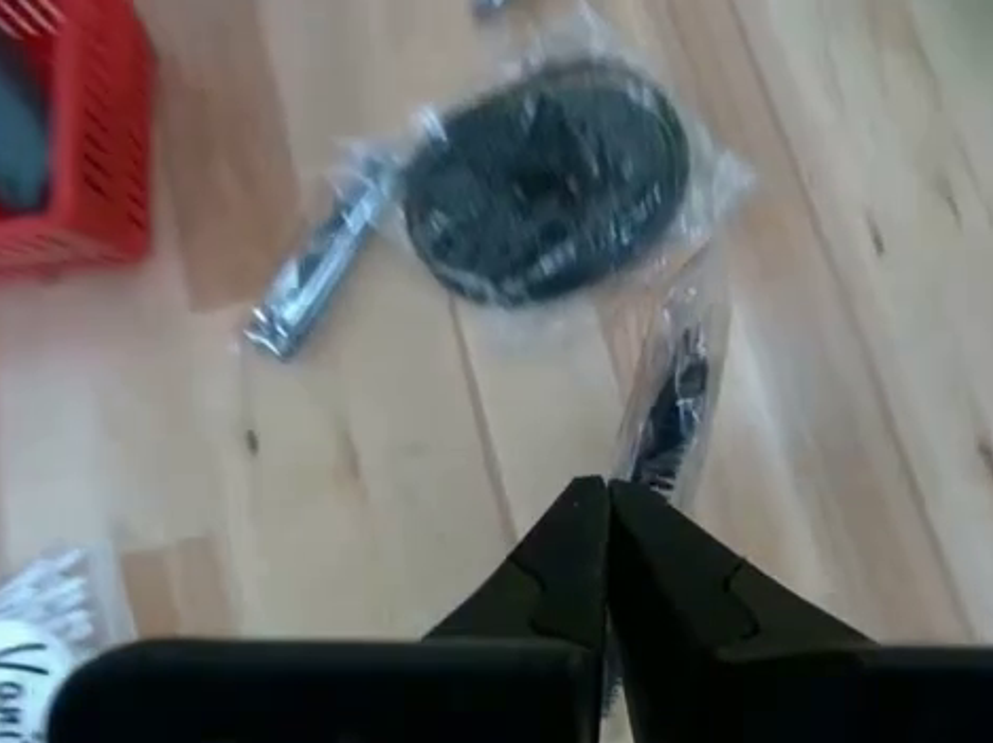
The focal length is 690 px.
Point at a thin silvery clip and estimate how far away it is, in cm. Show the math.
Location: (312, 274)
Edge pixels: (264, 348), (383, 158)
Span in the image = sqrt((383 - 264)^2 + (348 - 158)^2) = 224 px
Actual span: about 7.6 cm
Depth = focal length * actual span / span in the image = 690 * 7.6 / 224 = 23.4 cm
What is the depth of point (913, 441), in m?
0.210
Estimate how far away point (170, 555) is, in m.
0.223
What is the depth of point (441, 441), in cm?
22.2
